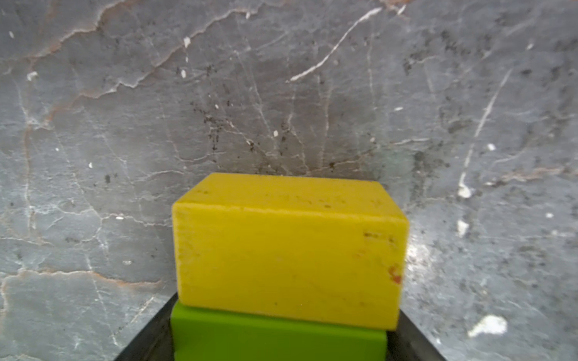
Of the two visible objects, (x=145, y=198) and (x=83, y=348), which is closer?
(x=145, y=198)

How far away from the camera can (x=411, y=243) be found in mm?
95

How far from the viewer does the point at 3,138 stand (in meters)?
0.097

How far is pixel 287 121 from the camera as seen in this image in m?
0.086

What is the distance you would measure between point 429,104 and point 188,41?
80 millimetres

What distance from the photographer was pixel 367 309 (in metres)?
0.069

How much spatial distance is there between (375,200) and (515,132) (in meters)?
0.051

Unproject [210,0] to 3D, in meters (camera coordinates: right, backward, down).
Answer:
(-0.025, -0.078, -0.054)

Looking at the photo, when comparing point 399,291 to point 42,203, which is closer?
point 399,291

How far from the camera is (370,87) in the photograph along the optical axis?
0.267ft

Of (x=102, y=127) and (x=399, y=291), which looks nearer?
(x=399, y=291)

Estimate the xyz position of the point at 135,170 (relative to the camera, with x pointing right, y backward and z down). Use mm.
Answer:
(-59, -96, -4)

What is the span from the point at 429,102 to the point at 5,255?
7.18 inches

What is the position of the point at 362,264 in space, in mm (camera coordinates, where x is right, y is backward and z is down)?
(18, -66, 19)

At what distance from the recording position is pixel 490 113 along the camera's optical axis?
0.266 feet

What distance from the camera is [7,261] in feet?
0.373

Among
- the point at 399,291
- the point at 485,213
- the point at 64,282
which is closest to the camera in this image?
the point at 399,291

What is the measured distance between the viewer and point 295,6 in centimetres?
7.7

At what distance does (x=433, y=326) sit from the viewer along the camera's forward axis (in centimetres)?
10.3

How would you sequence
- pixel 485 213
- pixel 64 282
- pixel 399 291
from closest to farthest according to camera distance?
pixel 399 291, pixel 485 213, pixel 64 282

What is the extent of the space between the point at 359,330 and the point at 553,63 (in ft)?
0.293

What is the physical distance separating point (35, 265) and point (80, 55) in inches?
3.57

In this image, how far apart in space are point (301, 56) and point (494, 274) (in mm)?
96
